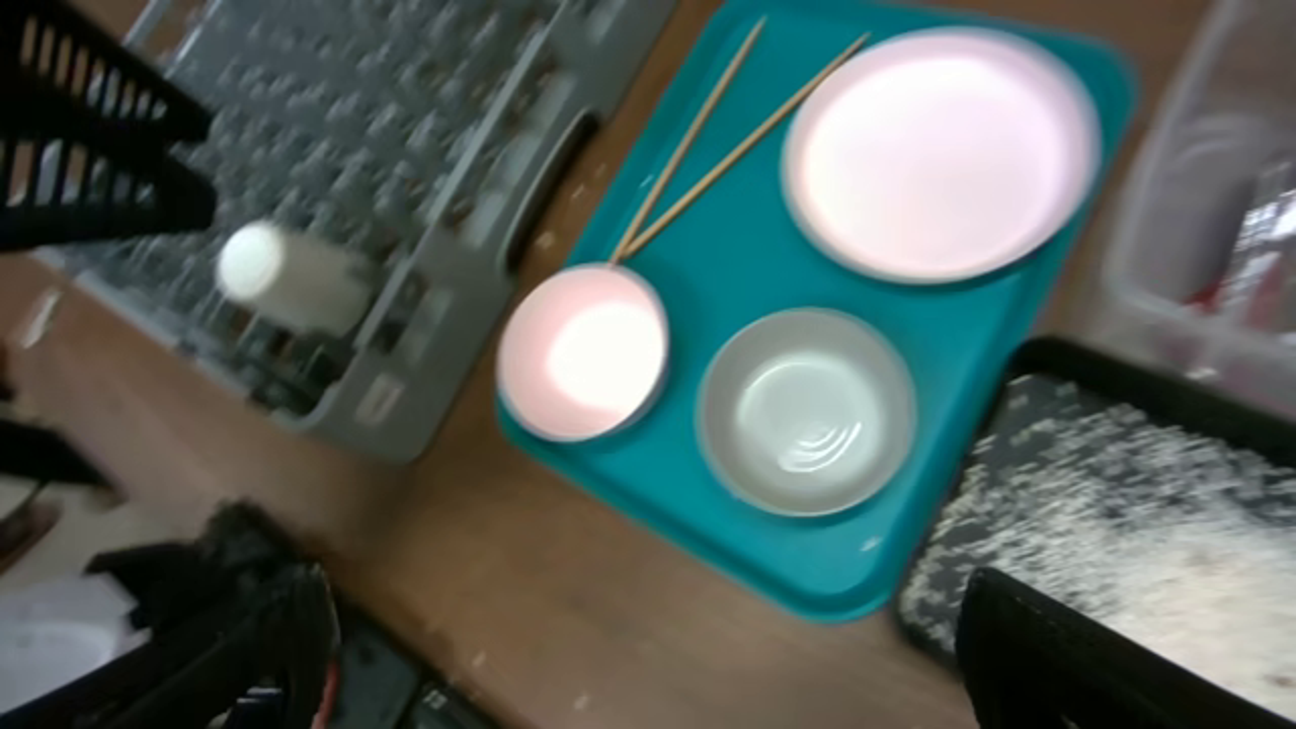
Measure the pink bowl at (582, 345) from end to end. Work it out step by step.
Actual size ~ 11.8 cm
Opposite edges: (582, 266), (582, 438)
Size in the image = 438 - 266 = 172 px
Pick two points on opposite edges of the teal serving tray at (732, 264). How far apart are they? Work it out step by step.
Actual size ~ 25.4 cm
Opposite edges: (643, 251), (974, 427)
Size in the image = sqrt((974 - 643)**2 + (427 - 251)**2) = 375 px
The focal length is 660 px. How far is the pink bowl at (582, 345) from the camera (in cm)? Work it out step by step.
Distance = focal length * actual size / size in the image = 660 * 11.8 / 172 = 45.3 cm
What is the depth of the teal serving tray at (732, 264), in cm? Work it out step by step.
Distance = focal length * actual size / size in the image = 660 * 25.4 / 375 = 44.7 cm
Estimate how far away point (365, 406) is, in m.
0.451
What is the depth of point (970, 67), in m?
0.426
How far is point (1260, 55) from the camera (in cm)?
34.5
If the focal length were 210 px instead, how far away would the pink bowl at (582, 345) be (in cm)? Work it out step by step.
Distance = focal length * actual size / size in the image = 210 * 11.8 / 172 = 14.4 cm
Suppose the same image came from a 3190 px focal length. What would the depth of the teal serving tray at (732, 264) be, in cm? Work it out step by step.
Distance = focal length * actual size / size in the image = 3190 * 25.4 / 375 = 216.1 cm
